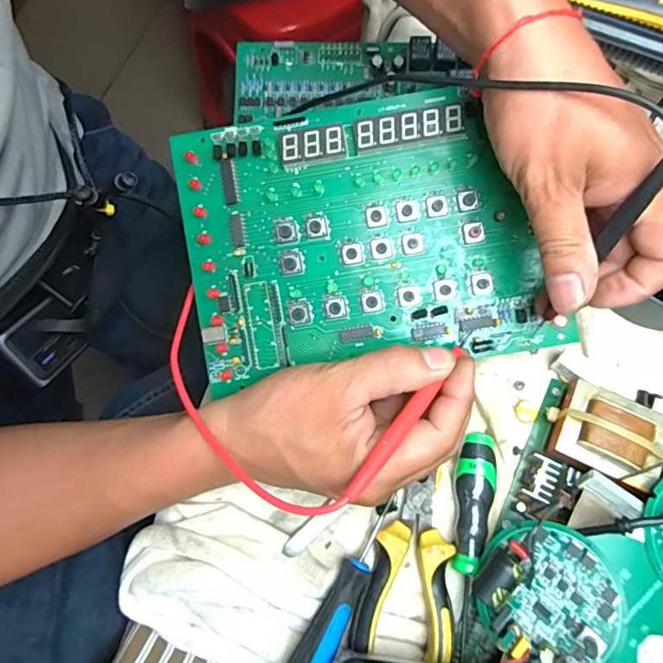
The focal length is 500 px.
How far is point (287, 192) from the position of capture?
29.3 centimetres

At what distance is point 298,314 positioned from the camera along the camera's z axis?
0.296 m

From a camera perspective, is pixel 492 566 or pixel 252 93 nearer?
pixel 492 566

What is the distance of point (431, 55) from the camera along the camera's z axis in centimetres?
33.3

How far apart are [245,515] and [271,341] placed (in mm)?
104

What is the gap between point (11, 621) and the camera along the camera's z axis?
0.323 meters

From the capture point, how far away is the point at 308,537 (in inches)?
12.01

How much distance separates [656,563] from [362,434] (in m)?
0.168

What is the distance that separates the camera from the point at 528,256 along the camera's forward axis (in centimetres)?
28.5

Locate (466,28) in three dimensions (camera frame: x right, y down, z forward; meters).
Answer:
(0.065, -0.144, 0.223)

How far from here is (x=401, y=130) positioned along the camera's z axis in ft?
0.908

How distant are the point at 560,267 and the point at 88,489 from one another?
0.265 m

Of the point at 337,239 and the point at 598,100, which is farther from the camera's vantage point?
the point at 337,239

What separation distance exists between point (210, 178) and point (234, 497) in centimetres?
19.1

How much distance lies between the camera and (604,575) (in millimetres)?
255

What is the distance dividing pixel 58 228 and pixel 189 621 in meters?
0.287

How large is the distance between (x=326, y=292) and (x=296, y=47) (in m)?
0.196

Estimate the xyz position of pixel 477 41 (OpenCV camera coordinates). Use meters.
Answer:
(0.069, -0.137, 0.222)

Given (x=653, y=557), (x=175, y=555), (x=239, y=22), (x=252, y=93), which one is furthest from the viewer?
(x=239, y=22)

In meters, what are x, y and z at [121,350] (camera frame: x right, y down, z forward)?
(-0.214, 0.017, 0.525)

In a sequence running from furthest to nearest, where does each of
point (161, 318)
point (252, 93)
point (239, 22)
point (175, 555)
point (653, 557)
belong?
point (239, 22) > point (161, 318) > point (252, 93) > point (175, 555) > point (653, 557)

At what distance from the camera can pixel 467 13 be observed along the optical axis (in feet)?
0.710

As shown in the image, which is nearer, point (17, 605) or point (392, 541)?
point (392, 541)
